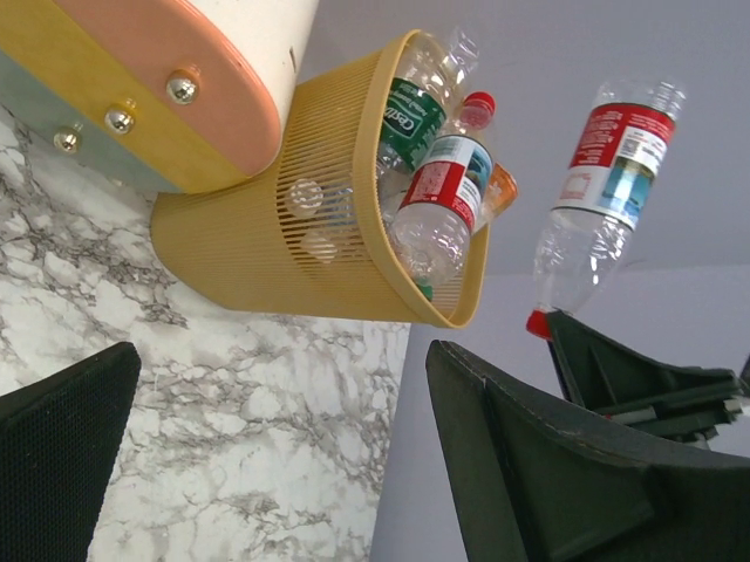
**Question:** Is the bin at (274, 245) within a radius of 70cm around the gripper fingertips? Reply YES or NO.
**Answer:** YES

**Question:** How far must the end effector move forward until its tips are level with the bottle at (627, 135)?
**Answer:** Around 25.9cm to go.

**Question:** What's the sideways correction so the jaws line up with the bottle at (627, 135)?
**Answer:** Something like 26.0cm right.

